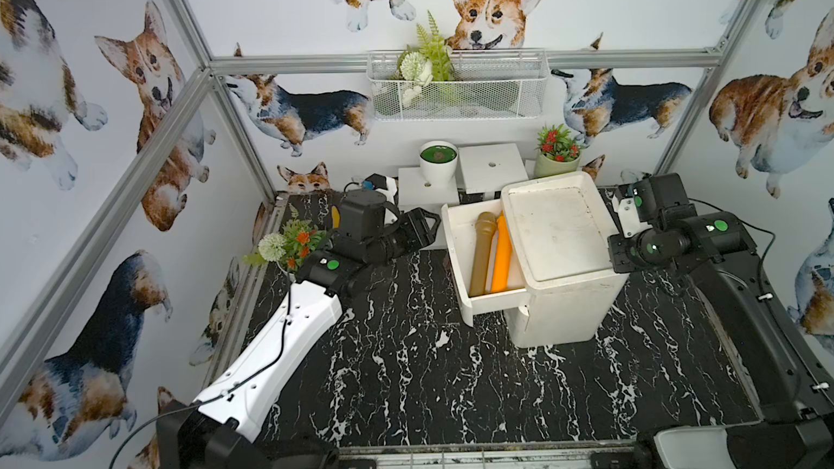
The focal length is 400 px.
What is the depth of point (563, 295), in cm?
75.2
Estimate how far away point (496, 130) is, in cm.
111.5
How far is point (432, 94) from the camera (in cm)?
87.8
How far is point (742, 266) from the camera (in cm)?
47.2
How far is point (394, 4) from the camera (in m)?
0.865
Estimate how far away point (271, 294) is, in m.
1.025
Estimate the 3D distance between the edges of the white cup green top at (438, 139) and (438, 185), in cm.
12.0
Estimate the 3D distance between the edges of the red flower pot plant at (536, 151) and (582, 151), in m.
0.108
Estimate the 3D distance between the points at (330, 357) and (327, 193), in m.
0.538
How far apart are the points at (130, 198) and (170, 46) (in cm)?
36.1
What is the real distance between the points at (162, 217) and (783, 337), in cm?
98.8
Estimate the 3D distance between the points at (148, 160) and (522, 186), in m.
0.724
